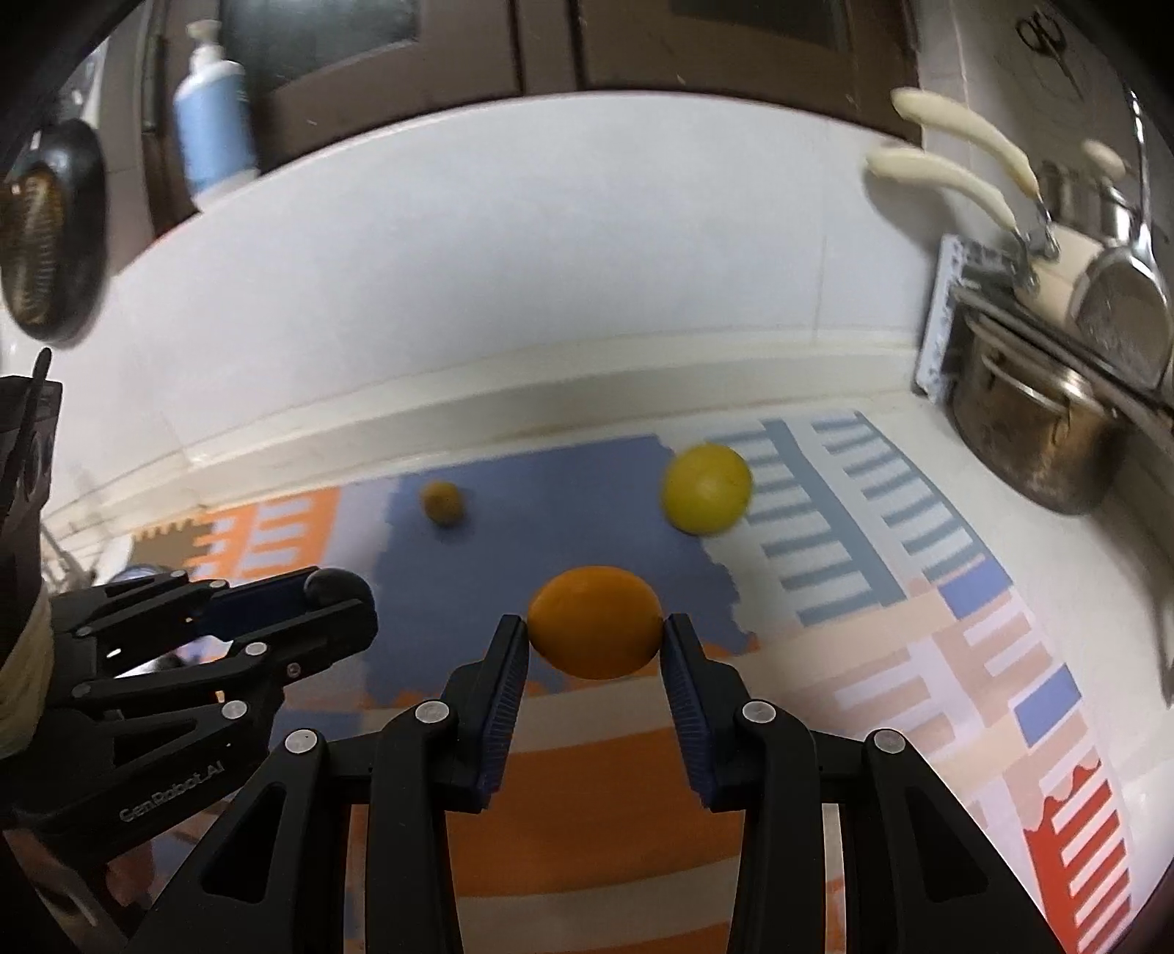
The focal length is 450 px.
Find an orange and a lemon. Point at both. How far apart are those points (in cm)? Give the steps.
Orange: at (593, 621), depth: about 11.0 cm
Lemon: at (706, 485), depth: about 22.3 cm
Offset in the image plane: about 6.9 cm
Depth offset = 22.3 - 11.0 = 11.3 cm
Straight-line distance = sqrt(offset in the image plane^2 + depth offset^2) = sqrt(6.9^2 + 11.3^2) = 13.2 cm
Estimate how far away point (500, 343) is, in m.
0.31
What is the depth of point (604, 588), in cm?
11.3
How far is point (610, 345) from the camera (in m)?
0.32
